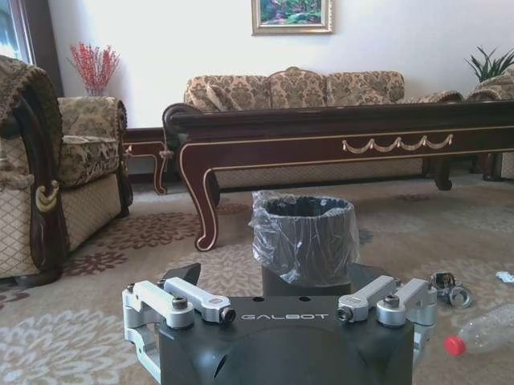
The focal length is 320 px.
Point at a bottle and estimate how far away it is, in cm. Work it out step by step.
Position in the image: (484, 334)
Edge pixels: (476, 318), (491, 350)
Size in the image = sqrt((491 - 476)^2 + (350 - 318)^2) = 35 px
Real size ≈ 6.5 cm
Depth = focal length * real size / size in the image = 320 * 6.5 / 35 = 59.4 cm
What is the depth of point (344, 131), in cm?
117.1
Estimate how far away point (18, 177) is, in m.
0.777
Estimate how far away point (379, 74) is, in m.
2.919
